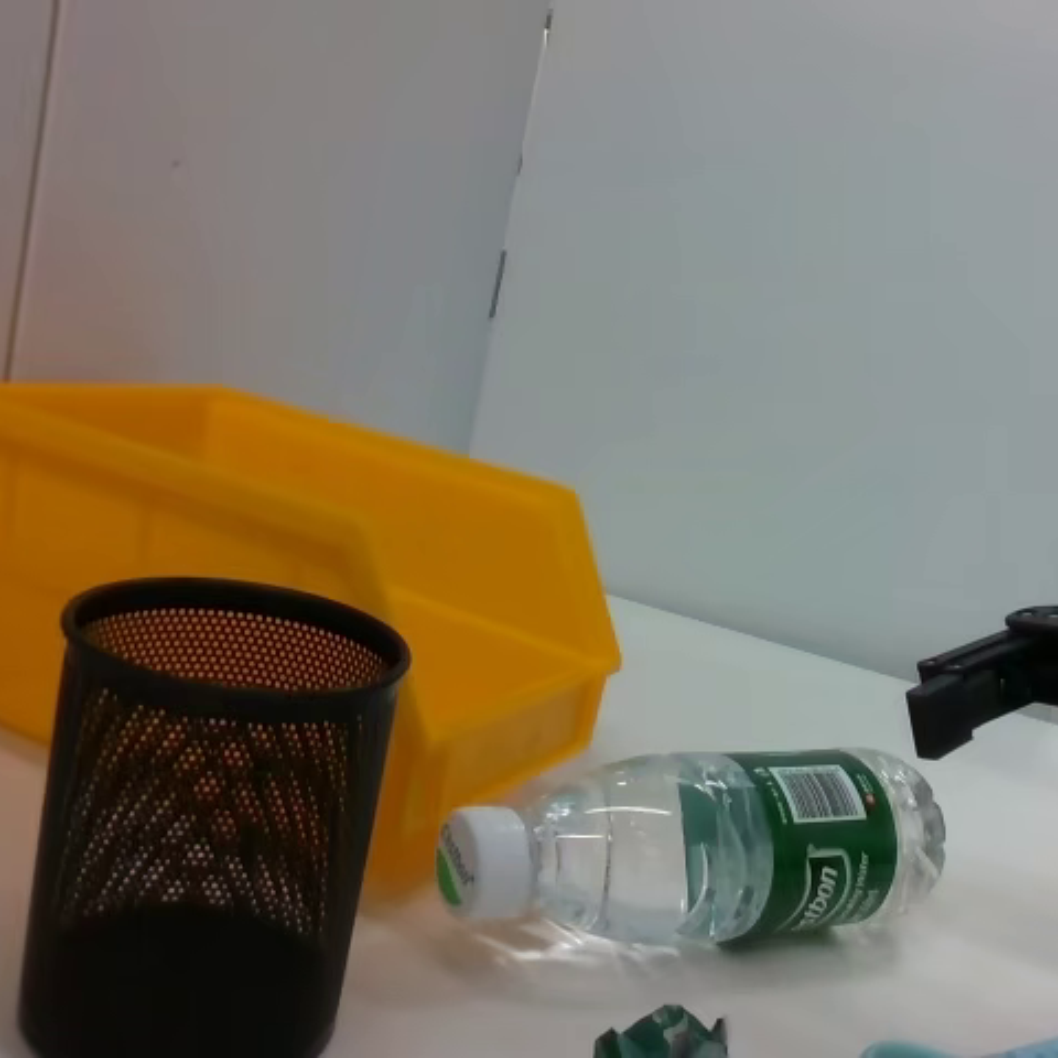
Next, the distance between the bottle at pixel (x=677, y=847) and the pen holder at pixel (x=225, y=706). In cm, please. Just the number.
17.1
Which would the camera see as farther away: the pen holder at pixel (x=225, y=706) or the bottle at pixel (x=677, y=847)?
bottle
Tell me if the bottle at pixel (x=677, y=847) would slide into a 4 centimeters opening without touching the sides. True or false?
false
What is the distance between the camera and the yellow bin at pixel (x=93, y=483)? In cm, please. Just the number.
45.7
